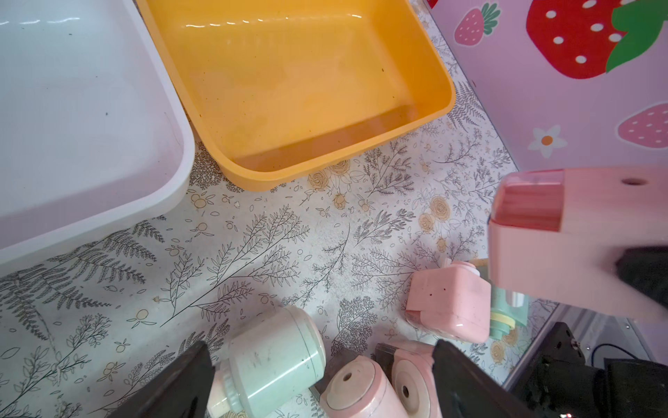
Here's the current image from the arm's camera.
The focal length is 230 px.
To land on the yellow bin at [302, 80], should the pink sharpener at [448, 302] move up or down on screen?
Up.
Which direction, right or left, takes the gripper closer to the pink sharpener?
Right.
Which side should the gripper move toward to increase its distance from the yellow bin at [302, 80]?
Right.
